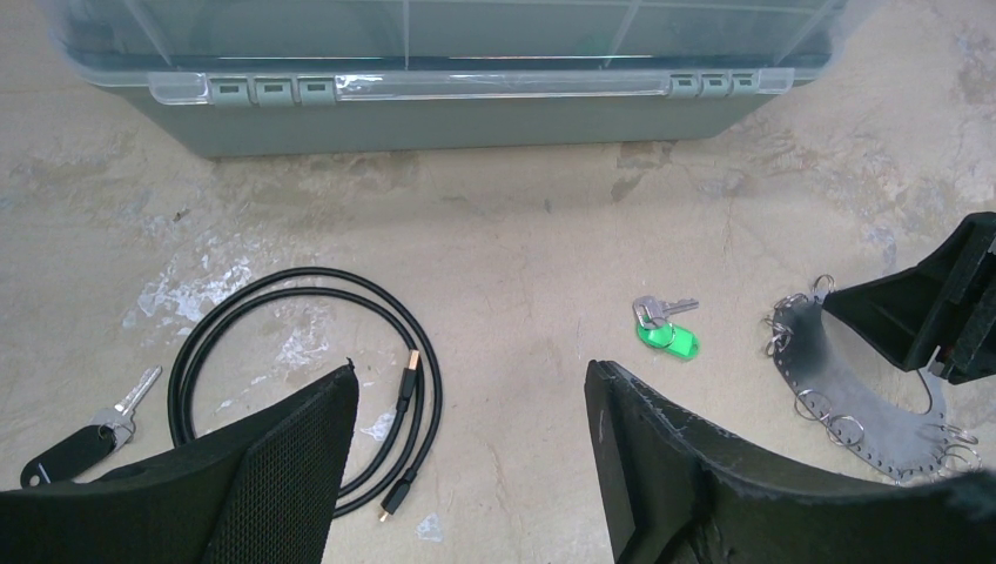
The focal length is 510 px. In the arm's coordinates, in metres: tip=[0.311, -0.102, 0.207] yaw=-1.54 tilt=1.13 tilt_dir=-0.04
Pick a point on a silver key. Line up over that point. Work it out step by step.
Silver key: pixel (115, 417)
Where the gripper would land: (445, 404)
Error right in the picture: about -0.195 m
Error up in the picture: about -0.009 m
Picture right, in the arm's axes = (cos(yaw), sin(yaw)) = (cos(-1.54), sin(-1.54)) = (0.031, -1.000)
Picture up, in the arm's axes = (-sin(yaw), cos(yaw)) = (1.000, 0.031)
Move = error right * picture right + error up * picture up = -0.195 * (0.031, -1.000) + (-0.009) * (1.000, 0.031) = (-0.015, 0.195) m
New position = tip + move = (0.311, -0.102) + (-0.015, 0.195) = (0.296, 0.093) m
Length of the move = sqrt((-0.015)^2 + 0.195^2) = 0.196 m
Lined up before moving (within 0.02 m)? 0.196 >= 0.02, so no
